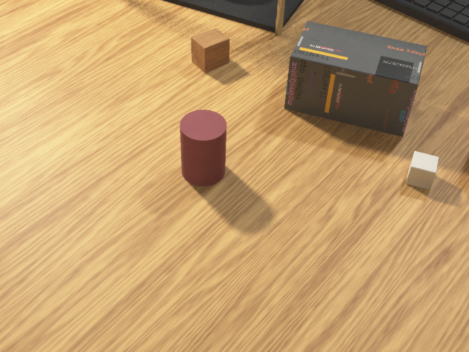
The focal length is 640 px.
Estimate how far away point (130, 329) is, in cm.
50.3
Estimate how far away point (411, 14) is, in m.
0.83
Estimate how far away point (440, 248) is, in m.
0.57
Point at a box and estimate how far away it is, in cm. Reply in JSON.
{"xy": [354, 78], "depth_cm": 64.0}
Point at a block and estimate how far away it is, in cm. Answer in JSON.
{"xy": [422, 170], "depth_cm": 60.5}
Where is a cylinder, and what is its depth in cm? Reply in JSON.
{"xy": [203, 147], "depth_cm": 57.6}
